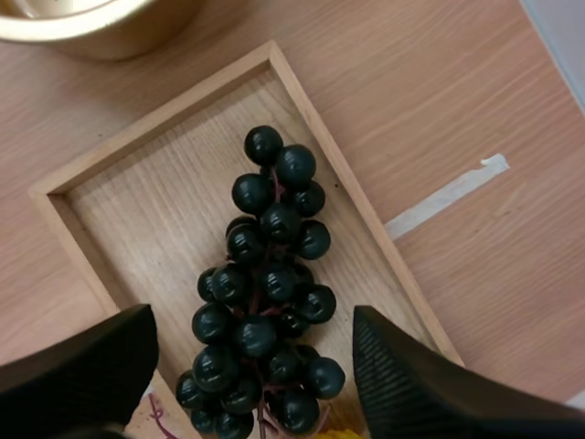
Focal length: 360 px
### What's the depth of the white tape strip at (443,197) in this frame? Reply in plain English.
It's 8.7 inches away.

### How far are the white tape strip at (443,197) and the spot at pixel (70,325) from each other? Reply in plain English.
Approximately 9.8 inches.

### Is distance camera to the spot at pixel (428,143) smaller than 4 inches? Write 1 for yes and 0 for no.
0

